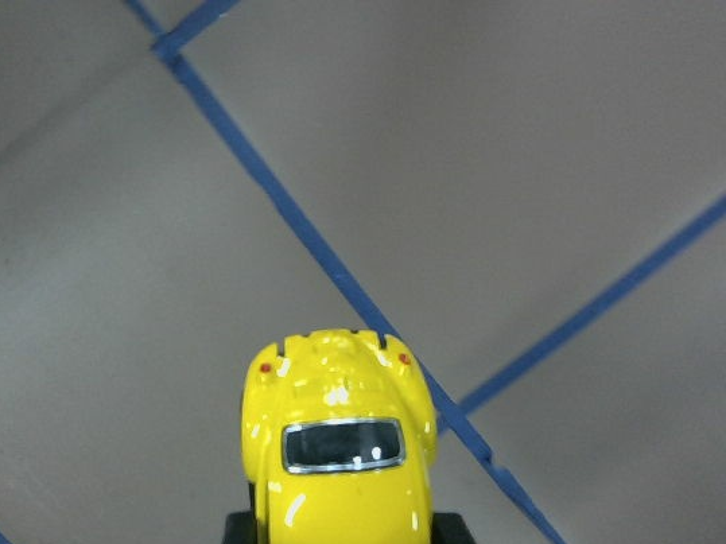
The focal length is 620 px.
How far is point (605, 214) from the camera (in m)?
0.32
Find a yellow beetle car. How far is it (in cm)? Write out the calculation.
Pixel: (338, 414)
Edge pixels: (250, 490), (428, 487)
Span in pixels = √((428 − 250)² + (490 − 487)²) = 178 px
Actual span ≈ 4.1 cm
Distance from the camera = focal length × actual span / span in pixels = 620 × 4.1 / 178 = 14.3 cm
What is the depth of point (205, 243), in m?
0.32
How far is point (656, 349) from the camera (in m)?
0.33
